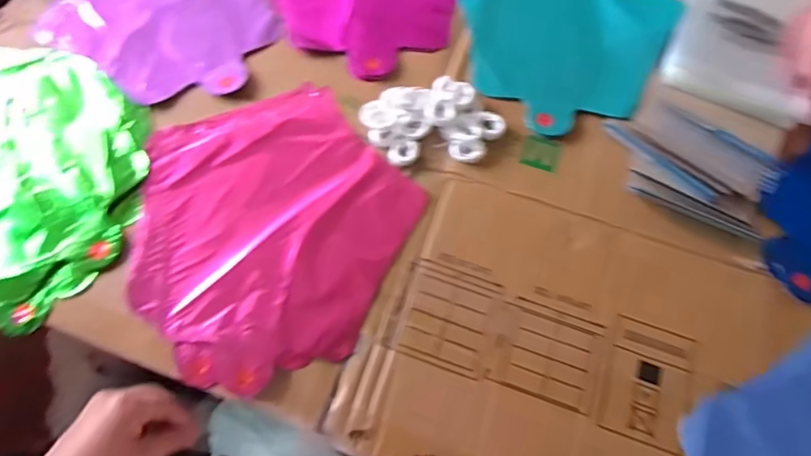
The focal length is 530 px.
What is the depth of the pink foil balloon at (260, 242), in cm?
47.3
